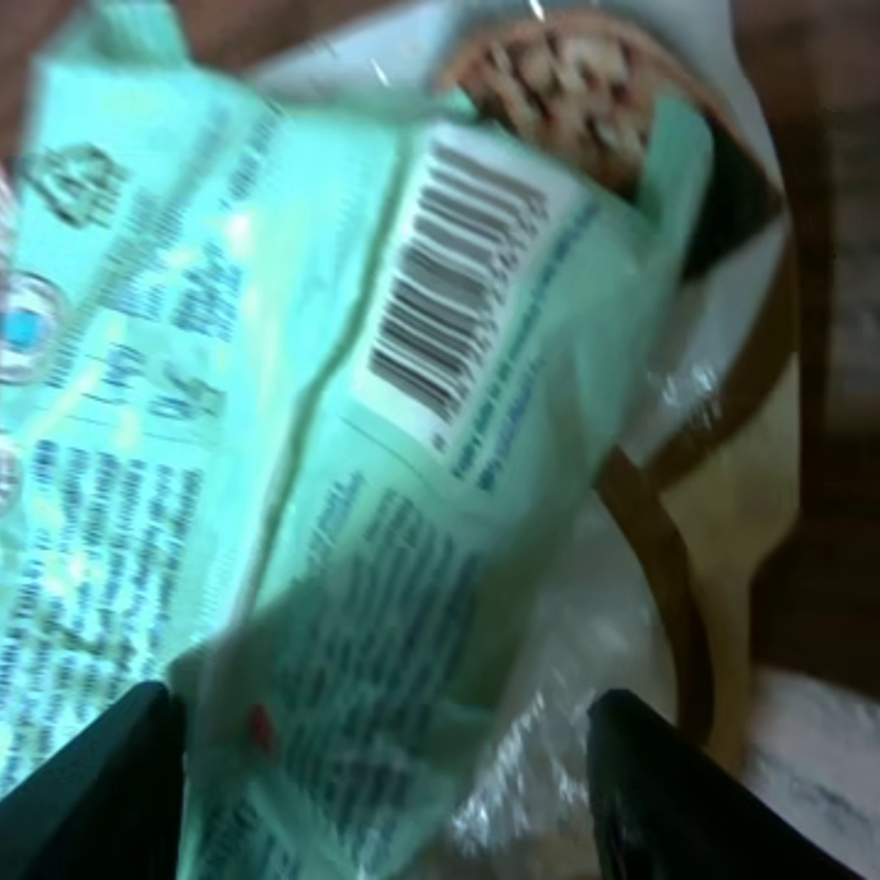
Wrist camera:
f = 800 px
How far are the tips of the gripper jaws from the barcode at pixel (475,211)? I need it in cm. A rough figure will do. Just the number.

6

